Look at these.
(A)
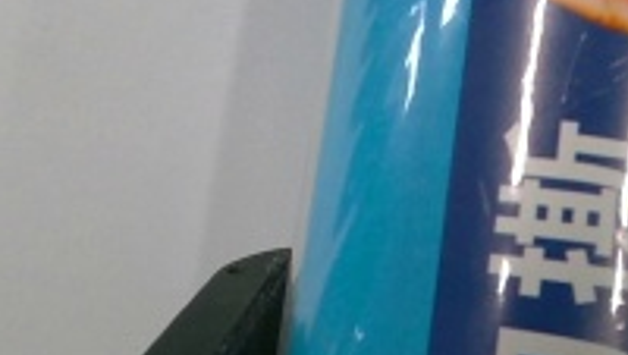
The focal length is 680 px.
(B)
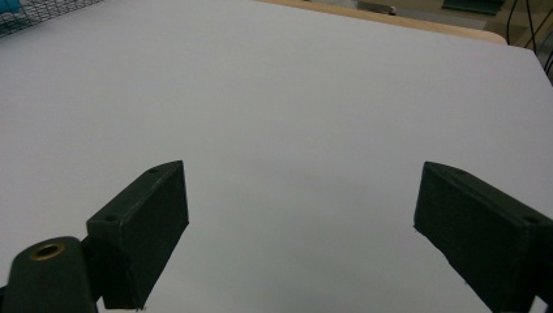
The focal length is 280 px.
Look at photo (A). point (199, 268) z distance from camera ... 5 inches
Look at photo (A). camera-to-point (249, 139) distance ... 5 inches
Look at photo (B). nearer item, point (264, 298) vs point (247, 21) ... Point (264, 298)
